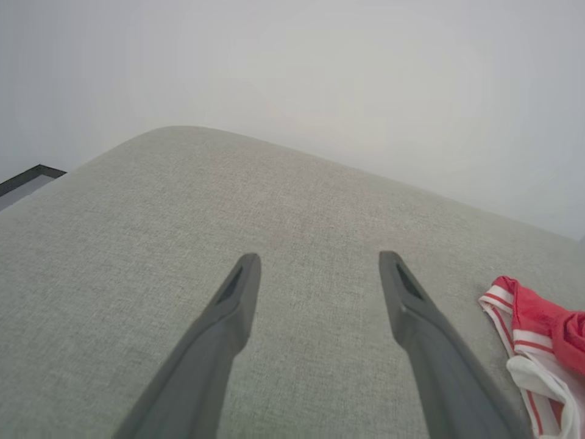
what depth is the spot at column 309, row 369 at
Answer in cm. 18 cm
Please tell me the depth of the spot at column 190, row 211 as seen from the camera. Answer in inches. 11 in
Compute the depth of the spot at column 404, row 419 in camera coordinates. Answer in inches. 7 in
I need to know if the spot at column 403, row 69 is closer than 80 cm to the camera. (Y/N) Y
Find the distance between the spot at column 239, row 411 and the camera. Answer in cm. 16 cm
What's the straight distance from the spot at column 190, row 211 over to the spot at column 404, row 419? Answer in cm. 24 cm
